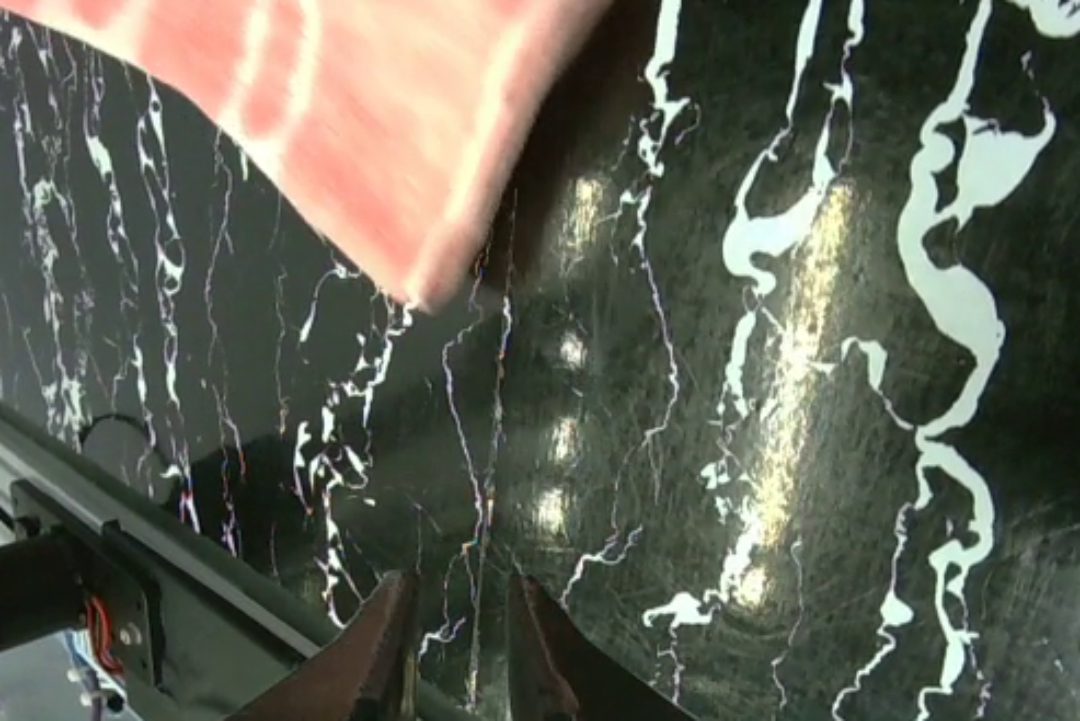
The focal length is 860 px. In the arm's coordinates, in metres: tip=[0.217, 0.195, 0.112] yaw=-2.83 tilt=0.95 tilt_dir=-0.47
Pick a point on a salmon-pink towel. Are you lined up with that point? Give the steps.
Salmon-pink towel: pixel (382, 73)
Spot straight below the gripper: (741, 480)
Offset right in the picture ≈ -0.104 m
Offset up in the picture ≈ 0.106 m
Picture right, in the arm's axes = (cos(yaw), sin(yaw)) = (cos(-2.83), sin(-2.83)) = (-0.952, -0.307)
Picture up, in the arm's axes = (-sin(yaw), cos(yaw)) = (0.307, -0.952)
Move = offset right × picture right + offset up × picture up = -0.104 × (-0.952, -0.307) + 0.106 × (0.307, -0.952) = (0.132, -0.069) m
Target = tip + move = (0.217, 0.195) + (0.132, -0.069) = (0.349, 0.126) m
Distance to move = √(0.132² + (-0.069)²) = 0.149 m
Lined up (within 0.02 m)? 0.149 ≥ 0.02, so no
